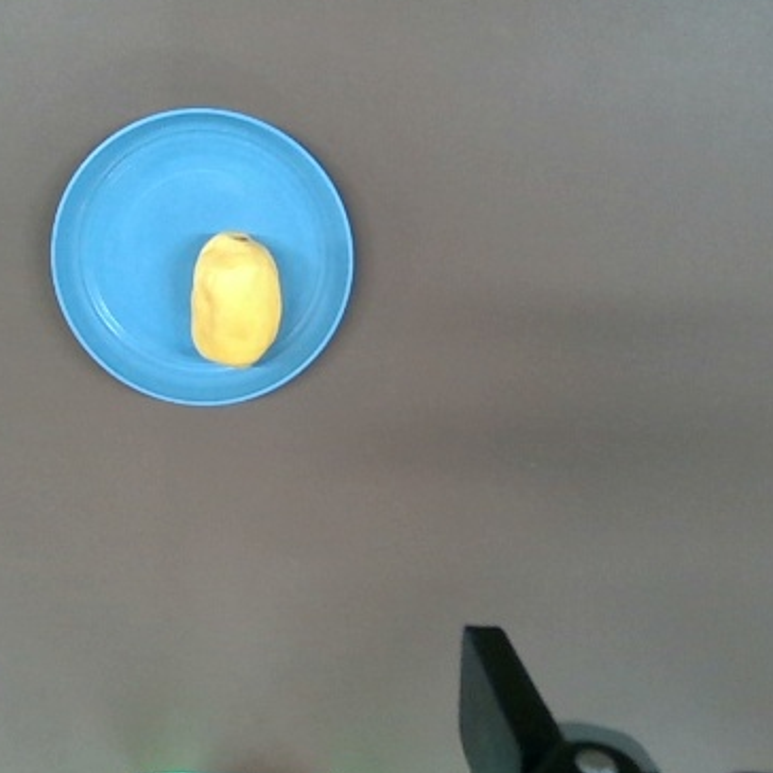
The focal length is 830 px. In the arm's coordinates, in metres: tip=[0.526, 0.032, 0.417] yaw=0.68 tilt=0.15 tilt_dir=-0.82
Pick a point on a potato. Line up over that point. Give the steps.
Potato: pixel (236, 283)
Going straight down, the gripper lands at: (250, 289)
Offset right in the picture ≈ -0.008 m
Offset up in the picture ≈ 0.004 m
Picture right, in the arm's axes = (cos(yaw), sin(yaw)) = (cos(0.68), sin(0.68)) = (0.778, 0.629)
Picture up, in the arm's axes = (-sin(yaw), cos(yaw)) = (-0.629, 0.778)
Move = offset right · picture right + offset up · picture up = -0.008 · (0.778, 0.629) + 0.004 · (-0.629, 0.778) = (-0.009, -0.002) m
Target = tip + move = (0.526, 0.032) + (-0.009, -0.002) = (0.517, 0.030) m
Length of the move = √((-0.009)² + (-0.002)²) = 0.009 m
Lined up before the move (within 0.02 m)? 0.009 < 0.02, so yes
